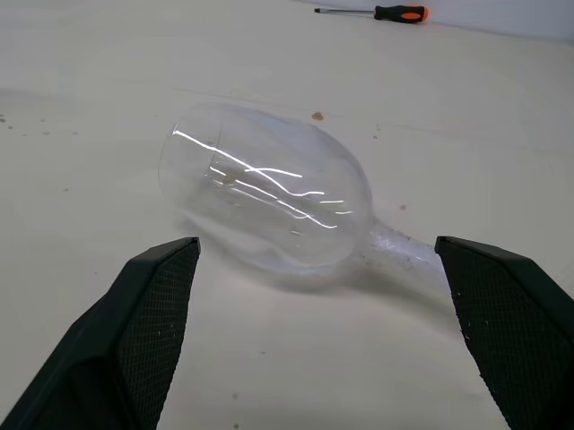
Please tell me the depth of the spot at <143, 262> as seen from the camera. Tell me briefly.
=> 7.7 centimeters from the camera.
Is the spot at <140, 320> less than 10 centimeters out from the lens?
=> Yes.
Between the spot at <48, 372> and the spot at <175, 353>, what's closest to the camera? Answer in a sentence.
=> The spot at <48, 372> is closest.
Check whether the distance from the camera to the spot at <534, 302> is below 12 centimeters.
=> Yes.
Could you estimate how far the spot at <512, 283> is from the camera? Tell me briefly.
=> Close to 7.0 centimeters.
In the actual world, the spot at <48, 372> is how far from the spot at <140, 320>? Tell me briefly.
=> Around 1.5 centimeters, point to point.
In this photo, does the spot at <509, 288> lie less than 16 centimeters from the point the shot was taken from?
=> Yes.
